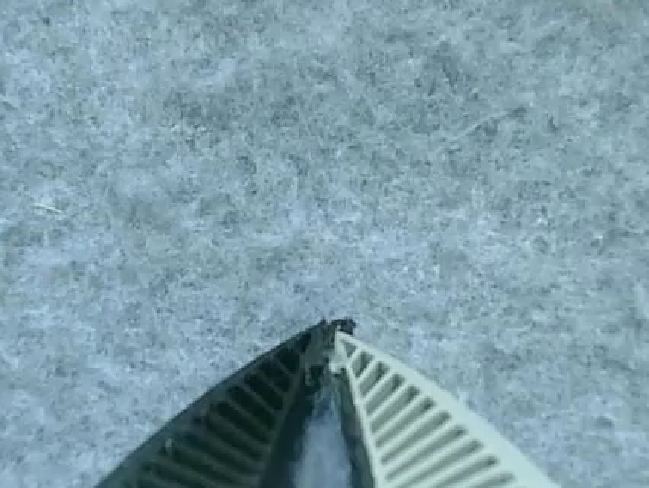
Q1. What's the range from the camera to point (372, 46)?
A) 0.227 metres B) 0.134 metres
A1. B

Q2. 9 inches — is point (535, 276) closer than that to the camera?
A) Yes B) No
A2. A

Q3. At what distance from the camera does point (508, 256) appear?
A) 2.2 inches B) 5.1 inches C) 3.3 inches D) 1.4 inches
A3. B

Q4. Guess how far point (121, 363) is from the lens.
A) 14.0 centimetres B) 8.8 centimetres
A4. A

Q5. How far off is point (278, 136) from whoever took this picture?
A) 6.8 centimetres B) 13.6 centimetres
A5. B

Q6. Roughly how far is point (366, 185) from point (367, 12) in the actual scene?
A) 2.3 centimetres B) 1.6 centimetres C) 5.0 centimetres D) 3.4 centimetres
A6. D

